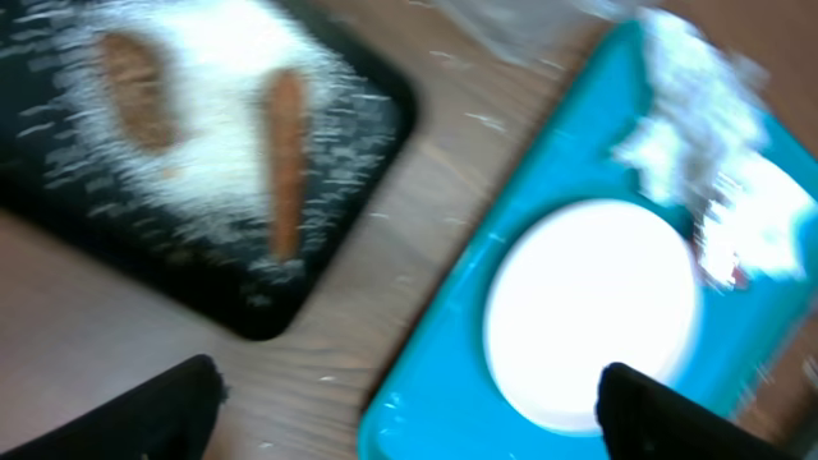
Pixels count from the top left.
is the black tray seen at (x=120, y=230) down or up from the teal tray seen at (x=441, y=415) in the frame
Up
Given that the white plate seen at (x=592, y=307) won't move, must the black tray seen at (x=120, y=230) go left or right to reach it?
Right
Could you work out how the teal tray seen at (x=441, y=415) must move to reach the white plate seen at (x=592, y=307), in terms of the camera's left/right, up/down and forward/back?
Right by 12.4 centimeters; up by 8.4 centimeters; forward by 1.1 centimeters
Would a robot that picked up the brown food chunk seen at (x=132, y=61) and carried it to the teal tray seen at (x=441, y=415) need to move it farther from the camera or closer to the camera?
Farther
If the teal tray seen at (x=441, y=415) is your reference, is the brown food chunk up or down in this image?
Up
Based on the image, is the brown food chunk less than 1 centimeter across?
No
